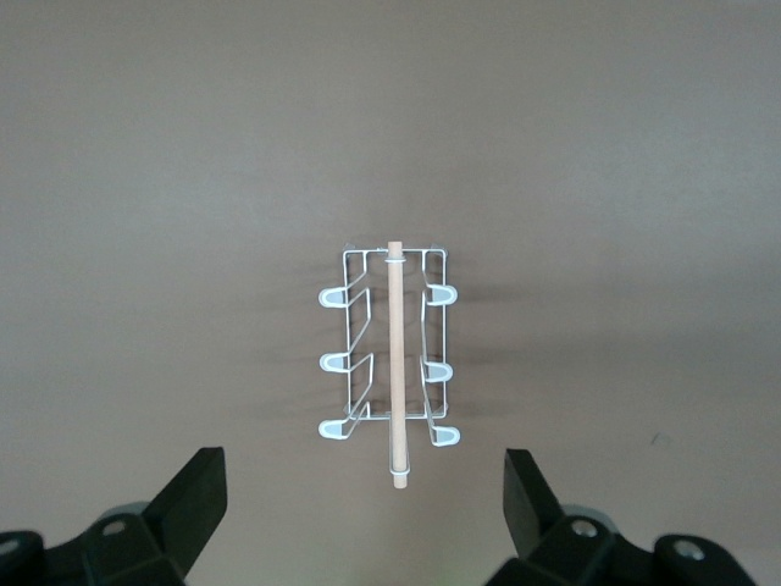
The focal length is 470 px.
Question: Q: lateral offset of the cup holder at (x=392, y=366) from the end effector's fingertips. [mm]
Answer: right: 8

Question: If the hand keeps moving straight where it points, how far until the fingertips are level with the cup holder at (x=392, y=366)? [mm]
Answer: 296

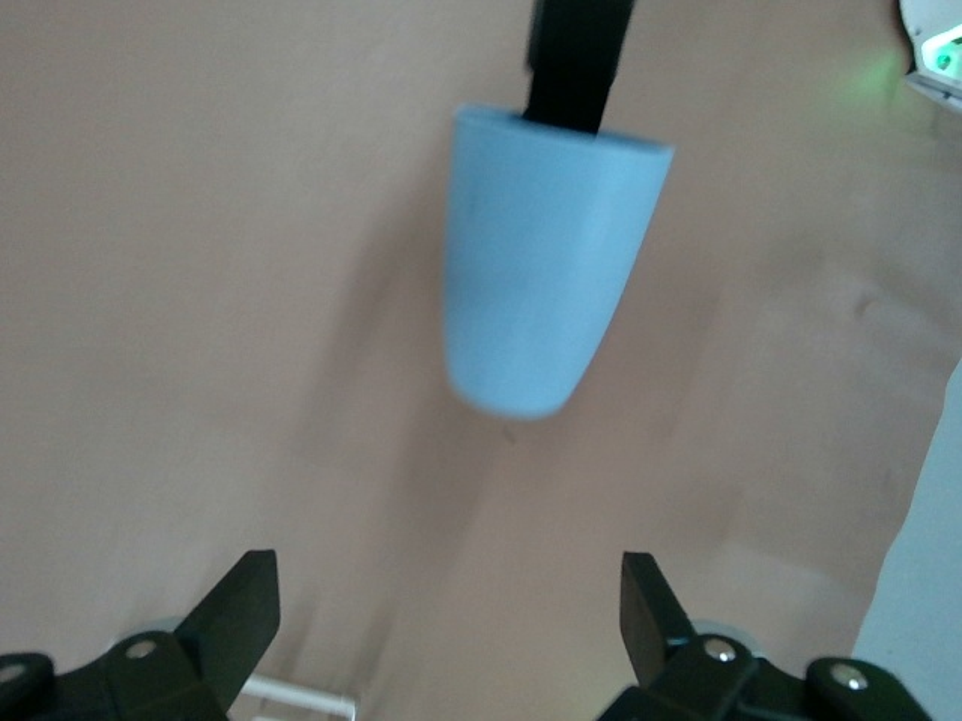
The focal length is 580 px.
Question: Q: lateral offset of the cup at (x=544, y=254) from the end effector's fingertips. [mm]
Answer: right: 30

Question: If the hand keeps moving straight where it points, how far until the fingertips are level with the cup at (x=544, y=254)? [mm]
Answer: 38

